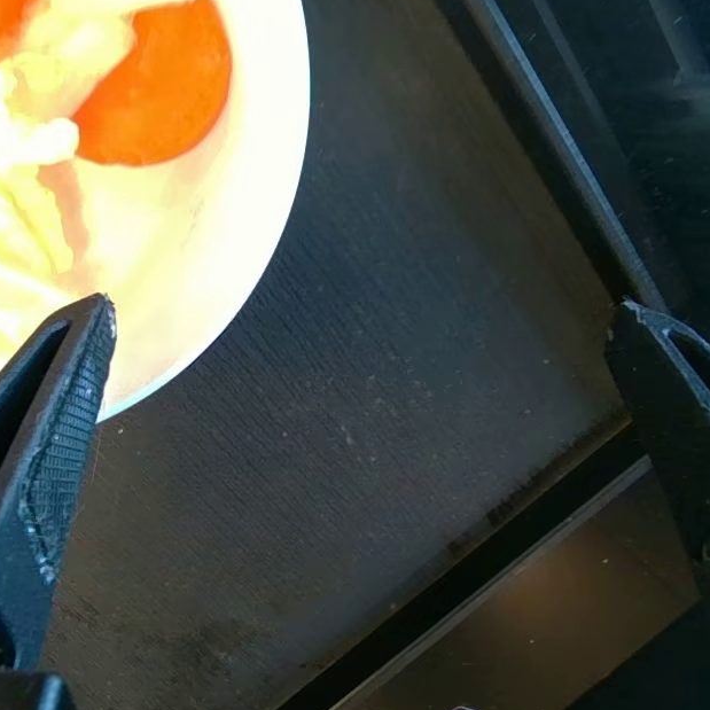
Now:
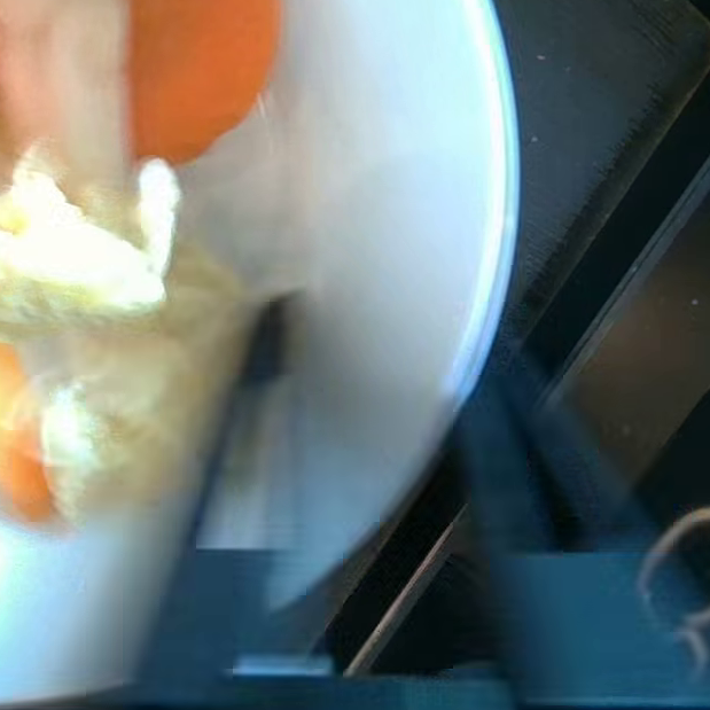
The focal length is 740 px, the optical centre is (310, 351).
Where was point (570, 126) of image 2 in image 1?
[551, 411]
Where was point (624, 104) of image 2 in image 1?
[590, 409]
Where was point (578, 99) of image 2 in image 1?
[561, 395]
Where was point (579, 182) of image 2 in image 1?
[547, 449]
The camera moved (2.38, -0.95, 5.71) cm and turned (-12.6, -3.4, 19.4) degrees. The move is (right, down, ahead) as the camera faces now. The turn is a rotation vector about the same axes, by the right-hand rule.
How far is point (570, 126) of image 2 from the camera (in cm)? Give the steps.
Same point in image 1: (551, 411)
Lens distortion: small
With the camera's turn undone = (551, 411) rotated by (12.6, 3.4, -19.4) degrees = (584, 155)
Parallax in y = 155 - 126 = 29 px
Pixels from centre = 155 - 351 = -196 px
Depth = (focal length · move down - pixels from centre · move ahead) / parallax = (740 · (-0.95) - (-196) · 5.71) / 29 = (-703 - (-1119.16)) / 29 = 416.16 / 29 = 14.4 cm
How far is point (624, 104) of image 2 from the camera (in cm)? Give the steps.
Same point in image 1: (590, 409)
Lens distortion: small
With the camera's turn undone = (590, 409) rotated by (12.6, 3.4, -19.4) degrees = (623, 139)
Parallax in y = 139 - 104 = 35 px
Pixels from centre = 139 - 351 = -212 px
Depth = (focal length · move down - pixels from centre · move ahead) / parallax = (740 · (-0.95) - (-212) · 5.71) / 35 = (-703 - (-1210.52)) / 35 = 507.52 / 35 = 14.5 cm
